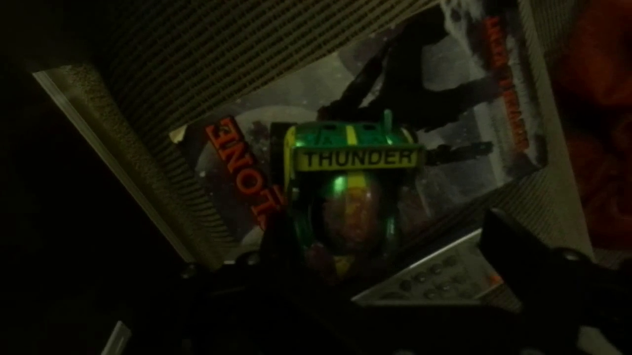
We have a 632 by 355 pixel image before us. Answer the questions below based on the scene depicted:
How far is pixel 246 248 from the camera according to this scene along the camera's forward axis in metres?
0.19

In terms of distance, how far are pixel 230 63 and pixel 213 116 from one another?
0.04 m

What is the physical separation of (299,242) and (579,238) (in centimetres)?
27.0

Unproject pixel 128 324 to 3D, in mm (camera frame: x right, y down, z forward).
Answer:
(-374, 286, 714)

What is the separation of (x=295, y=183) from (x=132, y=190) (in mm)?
827

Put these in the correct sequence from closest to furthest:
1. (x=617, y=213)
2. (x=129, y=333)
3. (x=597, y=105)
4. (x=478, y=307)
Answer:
1. (x=478, y=307)
2. (x=597, y=105)
3. (x=617, y=213)
4. (x=129, y=333)

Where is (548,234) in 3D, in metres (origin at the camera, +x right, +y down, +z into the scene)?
(0.174, 0.042, 0.275)

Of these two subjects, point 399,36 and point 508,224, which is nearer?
point 508,224

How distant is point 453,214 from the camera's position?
0.23 m

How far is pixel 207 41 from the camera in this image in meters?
0.19

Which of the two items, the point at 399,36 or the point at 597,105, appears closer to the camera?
the point at 399,36

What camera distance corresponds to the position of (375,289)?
0.23m

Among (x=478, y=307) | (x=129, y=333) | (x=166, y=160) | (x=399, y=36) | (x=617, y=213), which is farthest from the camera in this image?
(x=129, y=333)

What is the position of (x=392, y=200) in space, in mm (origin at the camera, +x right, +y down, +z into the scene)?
(32, 9, 158)

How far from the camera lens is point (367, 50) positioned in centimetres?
16.4

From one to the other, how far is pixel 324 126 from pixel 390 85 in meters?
0.04

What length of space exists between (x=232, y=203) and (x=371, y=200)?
0.236ft

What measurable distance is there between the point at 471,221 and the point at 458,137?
77mm

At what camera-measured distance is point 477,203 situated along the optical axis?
24.0 cm

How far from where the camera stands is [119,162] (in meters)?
0.85

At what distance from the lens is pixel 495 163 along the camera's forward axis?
19.2 centimetres

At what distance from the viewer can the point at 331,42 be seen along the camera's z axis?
0.19 m

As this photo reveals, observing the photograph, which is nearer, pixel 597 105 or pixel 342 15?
pixel 342 15
